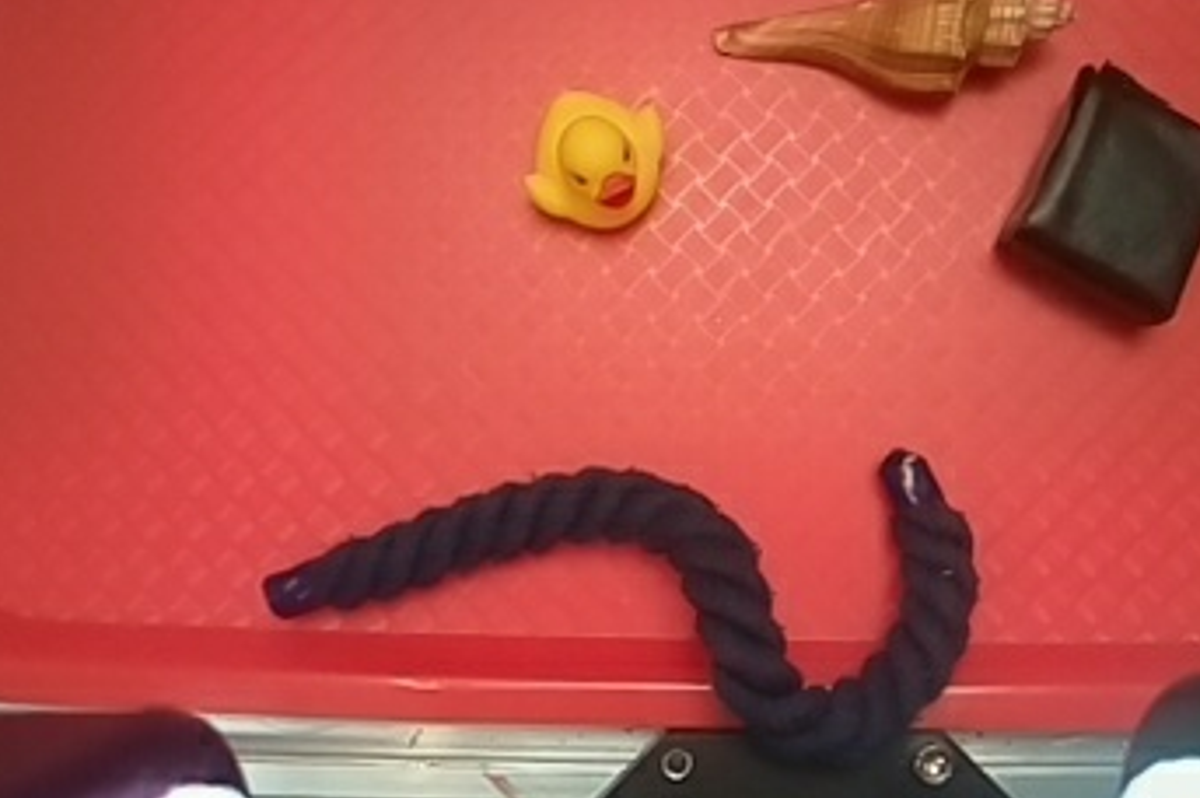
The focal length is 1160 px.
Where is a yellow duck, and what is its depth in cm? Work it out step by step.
Position in the image: (593, 155)
Opposite edges: (584, 225), (610, 98)
Size in the image = sqrt((610 - 584)^2 + (225 - 98)^2) = 130 px
Real size: about 3.2 cm
Distance from the camera = focal length * real size / size in the image = 1160 * 3.2 / 130 = 28.6 cm
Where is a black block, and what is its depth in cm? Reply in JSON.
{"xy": [1124, 194], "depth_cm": 27.0}
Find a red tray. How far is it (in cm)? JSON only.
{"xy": [215, 215], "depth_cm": 29.7}
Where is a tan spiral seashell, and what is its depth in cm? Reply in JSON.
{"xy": [914, 26], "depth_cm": 27.4}
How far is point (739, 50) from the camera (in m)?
0.295
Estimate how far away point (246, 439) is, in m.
0.291
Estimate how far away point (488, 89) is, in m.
0.298
